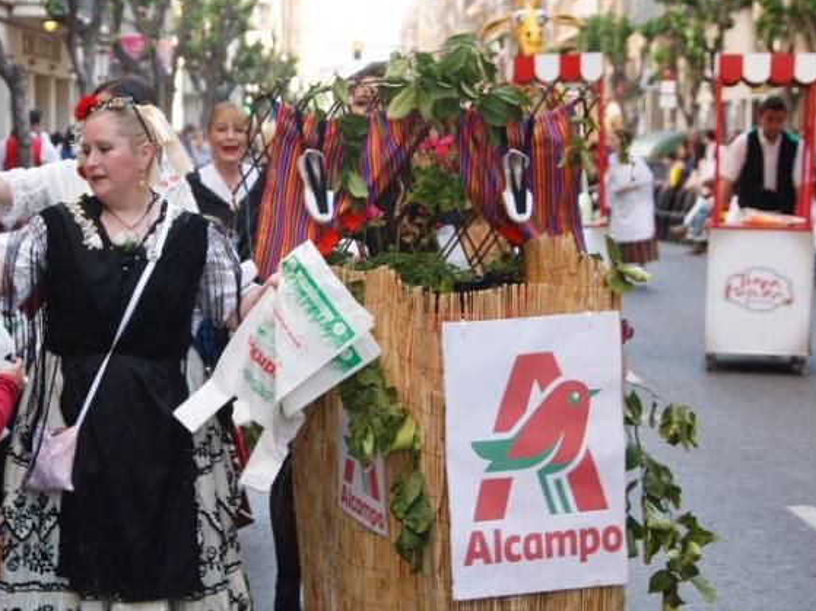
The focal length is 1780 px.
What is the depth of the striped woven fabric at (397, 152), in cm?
535.5
